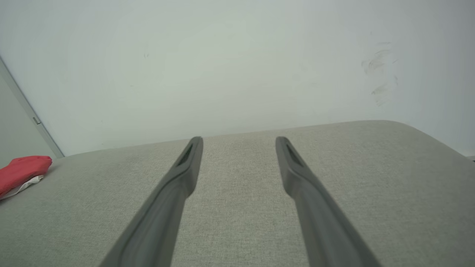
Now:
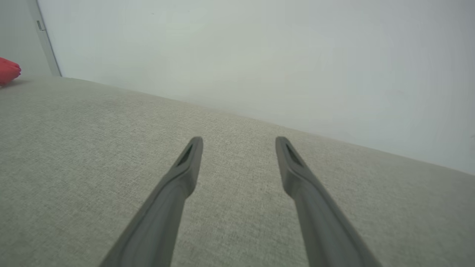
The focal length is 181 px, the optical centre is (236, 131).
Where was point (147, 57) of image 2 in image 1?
[135, 117]
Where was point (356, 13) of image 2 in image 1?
[265, 47]
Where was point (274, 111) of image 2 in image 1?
[241, 124]
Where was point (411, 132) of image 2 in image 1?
[332, 105]
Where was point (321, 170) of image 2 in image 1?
[265, 150]
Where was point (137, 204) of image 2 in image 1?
hidden
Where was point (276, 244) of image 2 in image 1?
[244, 186]
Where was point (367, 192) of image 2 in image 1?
hidden
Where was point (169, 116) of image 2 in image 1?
[172, 152]
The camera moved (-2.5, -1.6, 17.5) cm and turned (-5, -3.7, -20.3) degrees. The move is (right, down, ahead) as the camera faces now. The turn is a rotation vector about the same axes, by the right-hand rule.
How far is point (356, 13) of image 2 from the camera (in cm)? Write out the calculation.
In image 1: (265, 47)
Lens distortion: too large to triangulate
Estimated depth ≈ 35.6 cm
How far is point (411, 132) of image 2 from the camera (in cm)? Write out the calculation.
In image 1: (332, 105)
Lens distortion: too large to triangulate
Estimated depth ≈ 41.1 cm
